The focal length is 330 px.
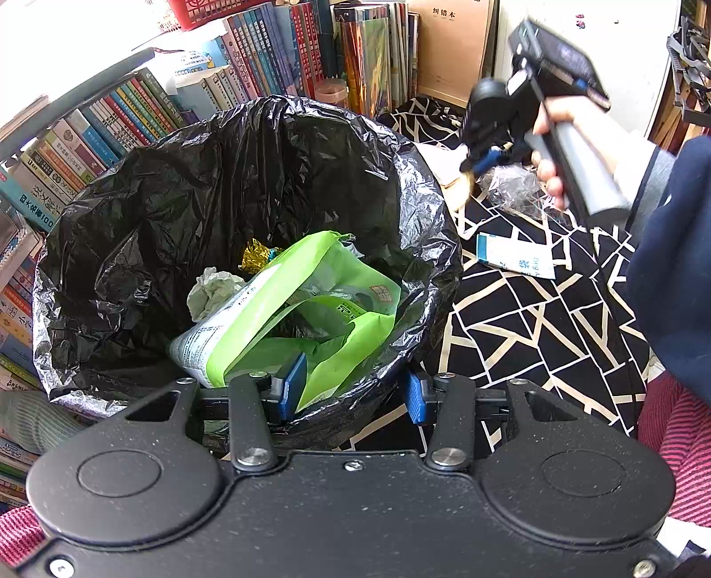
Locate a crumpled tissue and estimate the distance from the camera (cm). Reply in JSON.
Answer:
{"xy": [213, 289], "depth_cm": 35.6}

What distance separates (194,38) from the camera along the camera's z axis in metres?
0.325

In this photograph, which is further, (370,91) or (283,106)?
(370,91)

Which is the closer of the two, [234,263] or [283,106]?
[283,106]

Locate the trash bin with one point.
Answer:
(426, 248)

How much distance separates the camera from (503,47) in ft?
1.700

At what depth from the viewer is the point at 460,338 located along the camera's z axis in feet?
1.321

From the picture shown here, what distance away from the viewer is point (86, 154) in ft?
0.930

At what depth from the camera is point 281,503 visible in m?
0.053

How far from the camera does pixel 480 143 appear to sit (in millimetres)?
304

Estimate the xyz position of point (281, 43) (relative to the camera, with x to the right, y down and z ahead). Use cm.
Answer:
(-12.1, -39.3, 44.0)

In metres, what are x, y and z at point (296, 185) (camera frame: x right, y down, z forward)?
(-0.063, -0.108, 0.337)

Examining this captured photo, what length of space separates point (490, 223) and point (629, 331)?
265mm

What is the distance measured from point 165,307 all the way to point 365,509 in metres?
0.333

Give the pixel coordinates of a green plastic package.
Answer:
(310,311)

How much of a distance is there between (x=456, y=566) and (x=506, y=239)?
501mm

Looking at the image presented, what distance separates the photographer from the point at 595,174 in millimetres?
184

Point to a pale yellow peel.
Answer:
[461,197]

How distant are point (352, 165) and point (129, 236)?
0.219m

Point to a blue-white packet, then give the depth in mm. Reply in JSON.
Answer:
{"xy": [515, 258], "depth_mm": 462}

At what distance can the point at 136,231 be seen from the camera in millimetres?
285

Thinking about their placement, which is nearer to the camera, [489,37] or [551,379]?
[551,379]
